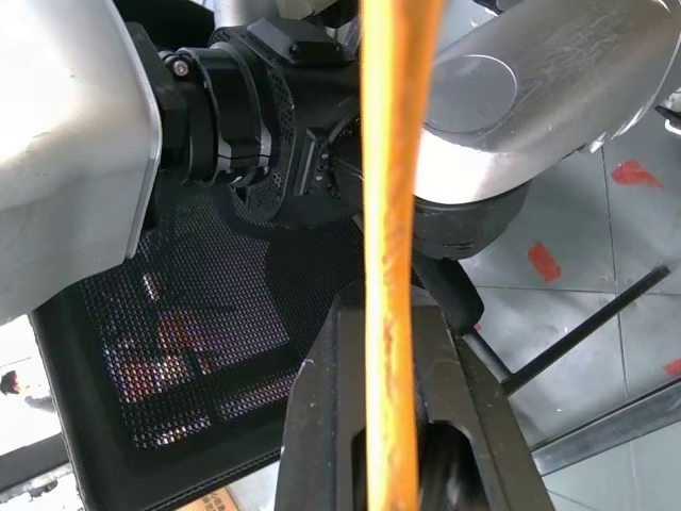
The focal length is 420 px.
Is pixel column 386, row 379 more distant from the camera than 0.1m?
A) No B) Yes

A

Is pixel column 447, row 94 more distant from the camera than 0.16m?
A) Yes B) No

A

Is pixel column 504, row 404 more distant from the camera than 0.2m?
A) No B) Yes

A

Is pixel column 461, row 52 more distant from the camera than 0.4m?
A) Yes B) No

B

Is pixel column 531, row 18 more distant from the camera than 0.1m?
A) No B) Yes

B

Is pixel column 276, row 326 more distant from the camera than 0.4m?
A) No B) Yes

B

